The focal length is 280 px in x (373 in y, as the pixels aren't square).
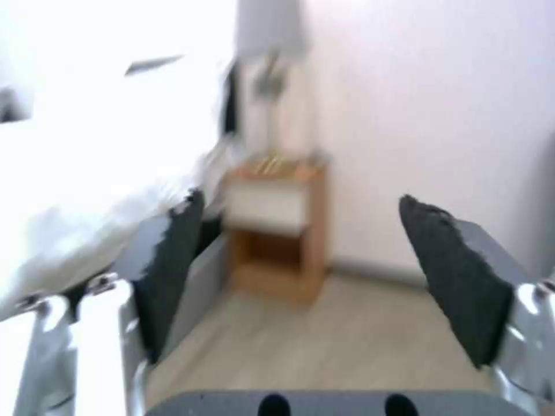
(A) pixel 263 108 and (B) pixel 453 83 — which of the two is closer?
(B) pixel 453 83

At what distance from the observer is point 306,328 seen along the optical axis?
1126mm

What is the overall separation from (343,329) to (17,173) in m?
1.063

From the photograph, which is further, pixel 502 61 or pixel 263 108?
pixel 263 108

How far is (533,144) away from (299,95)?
0.939 m

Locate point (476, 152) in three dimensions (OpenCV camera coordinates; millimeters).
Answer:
(789, -168, 1114)

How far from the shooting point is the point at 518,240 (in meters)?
1.105

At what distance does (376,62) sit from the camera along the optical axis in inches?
47.81

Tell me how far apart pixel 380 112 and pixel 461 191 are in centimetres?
41.4

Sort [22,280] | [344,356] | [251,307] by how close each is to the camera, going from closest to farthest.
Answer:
[22,280] → [344,356] → [251,307]

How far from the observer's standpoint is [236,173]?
47.56 inches

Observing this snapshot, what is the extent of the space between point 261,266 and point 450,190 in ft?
2.870

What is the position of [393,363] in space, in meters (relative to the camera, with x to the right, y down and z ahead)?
(0.398, 0.401, 0.967)

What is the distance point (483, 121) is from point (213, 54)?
1.220 metres

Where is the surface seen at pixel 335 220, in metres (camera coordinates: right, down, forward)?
(0.283, 0.045, 1.412)

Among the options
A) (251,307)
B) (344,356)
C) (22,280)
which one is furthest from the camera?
(251,307)

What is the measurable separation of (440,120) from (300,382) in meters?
0.943

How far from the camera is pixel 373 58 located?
1.215 metres

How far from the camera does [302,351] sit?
102.0 cm

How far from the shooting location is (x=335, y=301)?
4.163 ft

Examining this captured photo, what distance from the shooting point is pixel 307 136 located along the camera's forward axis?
55.30 inches

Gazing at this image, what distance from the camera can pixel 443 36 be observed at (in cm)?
109.6

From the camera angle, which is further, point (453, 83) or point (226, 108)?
point (226, 108)
